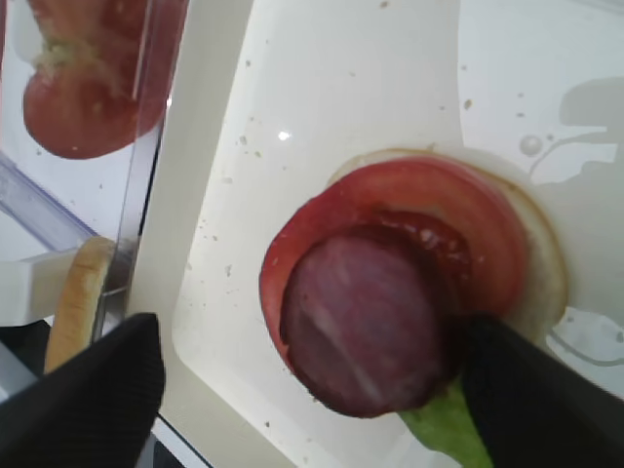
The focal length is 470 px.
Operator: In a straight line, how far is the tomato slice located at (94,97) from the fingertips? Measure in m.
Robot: roughly 0.140 m
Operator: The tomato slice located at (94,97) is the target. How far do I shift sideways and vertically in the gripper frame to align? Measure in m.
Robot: 0.087 m left and 0.049 m up
